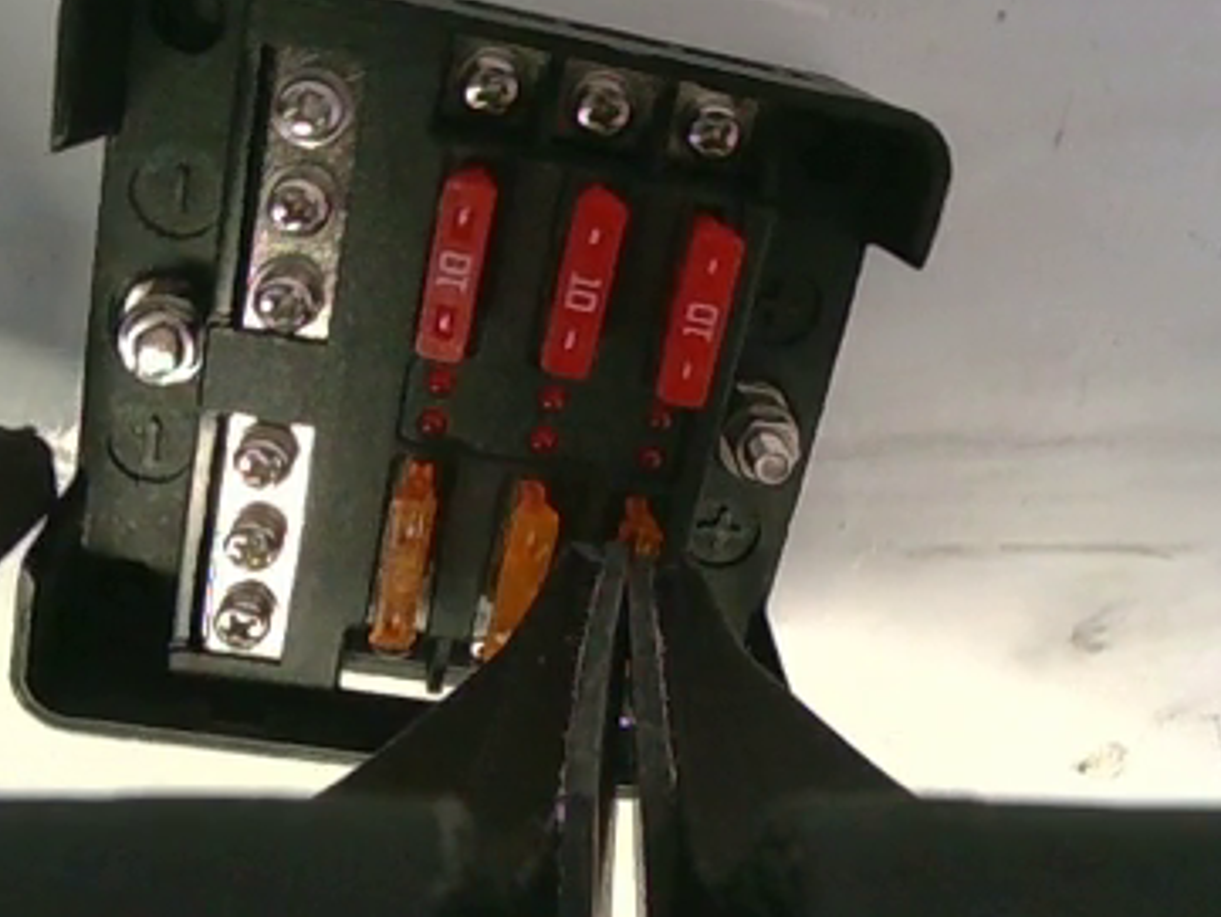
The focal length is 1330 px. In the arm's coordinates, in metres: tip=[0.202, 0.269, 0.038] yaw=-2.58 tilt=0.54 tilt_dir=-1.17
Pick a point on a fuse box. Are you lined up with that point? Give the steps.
Fuse box: pixel (475, 377)
Where the gripper would land: (586, 473)
Gap right in the image ≈ -0.013 m
Gap up in the image ≈ 0.022 m
Image right, in the arm's axes = (cos(yaw), sin(yaw)) = (cos(-2.58), sin(-2.58)) = (-0.846, -0.533)
Image up, in the arm's axes = (-sin(yaw), cos(yaw)) = (0.533, -0.846)
Move = gap right × image right + gap up × image up = -0.013 × (-0.846, -0.533) + 0.022 × (0.533, -0.846) = (0.023, -0.012) m
New position = tip + move = (0.202, 0.269) + (0.023, -0.012) = (0.225, 0.257) m
Length of the move = √(0.023² + (-0.012)²) = 0.026 m
Lined up (within 0.02 m)? 0.026 ≥ 0.02, so no
